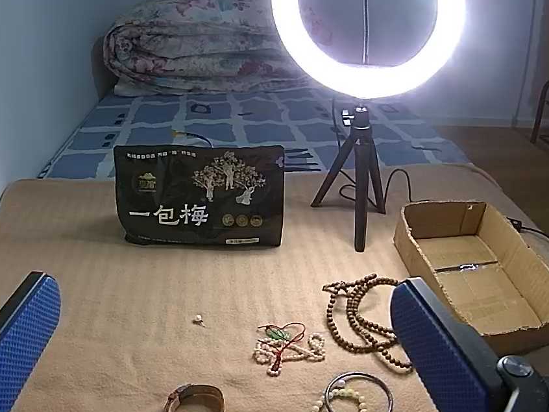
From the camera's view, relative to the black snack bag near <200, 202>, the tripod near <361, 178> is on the right.
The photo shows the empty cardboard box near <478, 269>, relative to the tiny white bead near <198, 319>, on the right.
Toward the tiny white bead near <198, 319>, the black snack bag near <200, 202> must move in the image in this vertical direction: down.
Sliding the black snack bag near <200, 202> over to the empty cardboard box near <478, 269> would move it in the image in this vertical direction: down.
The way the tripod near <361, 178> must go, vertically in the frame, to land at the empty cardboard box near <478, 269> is down.
